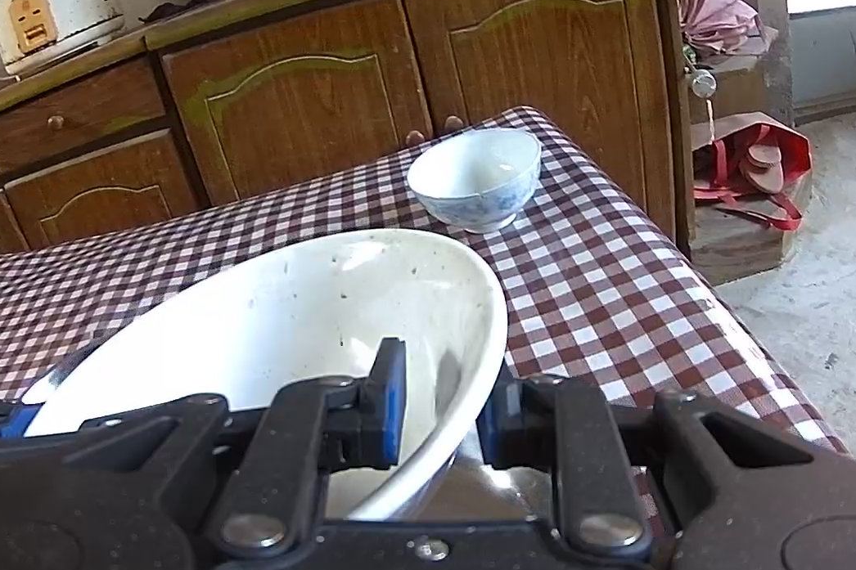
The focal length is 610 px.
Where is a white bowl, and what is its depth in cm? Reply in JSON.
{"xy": [303, 311], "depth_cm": 19.0}
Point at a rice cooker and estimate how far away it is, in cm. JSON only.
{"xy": [48, 1], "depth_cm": 86.9}
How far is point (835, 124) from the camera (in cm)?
150.2
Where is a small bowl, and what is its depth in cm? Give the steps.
Location: (470, 163)
Endpoints: (407, 181), (537, 181)
Apparent size = 537 - 407 = 130 px
Actual size ≈ 12.3 cm
Distance from the camera = focal length · actual size / apparent size = 610 · 12.3 / 130 = 57.7 cm
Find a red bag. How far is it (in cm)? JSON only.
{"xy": [757, 155], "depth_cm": 108.1}
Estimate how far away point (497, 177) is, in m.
0.609
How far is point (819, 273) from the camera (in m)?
0.998
